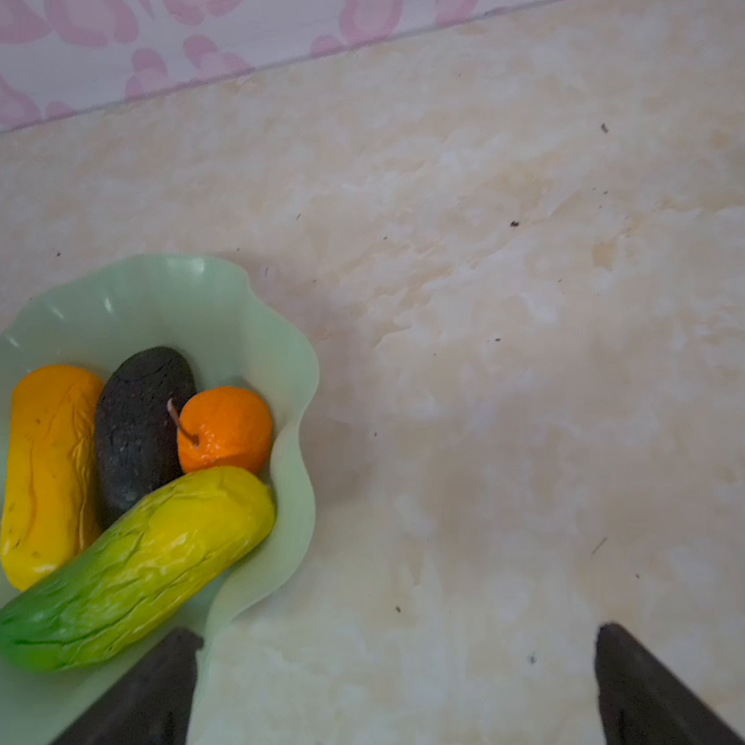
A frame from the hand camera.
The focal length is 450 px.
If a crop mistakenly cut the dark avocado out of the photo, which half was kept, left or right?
Right
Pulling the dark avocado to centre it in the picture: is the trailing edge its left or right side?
Left
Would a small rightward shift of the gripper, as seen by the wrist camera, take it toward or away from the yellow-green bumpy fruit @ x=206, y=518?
Away from
